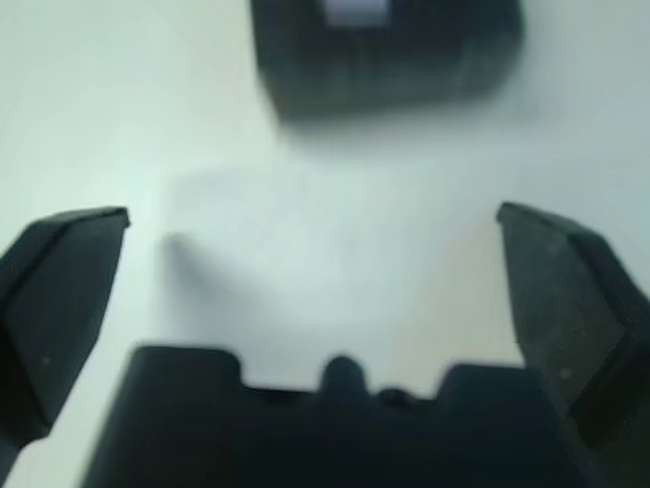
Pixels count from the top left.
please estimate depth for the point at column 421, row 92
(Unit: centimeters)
13.3

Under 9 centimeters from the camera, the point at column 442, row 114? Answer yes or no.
No

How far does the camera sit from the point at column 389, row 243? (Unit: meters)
0.134

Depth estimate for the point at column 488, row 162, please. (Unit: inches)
5.4

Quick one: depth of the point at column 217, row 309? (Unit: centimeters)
13.2

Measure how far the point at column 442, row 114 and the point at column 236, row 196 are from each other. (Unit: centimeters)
6.3

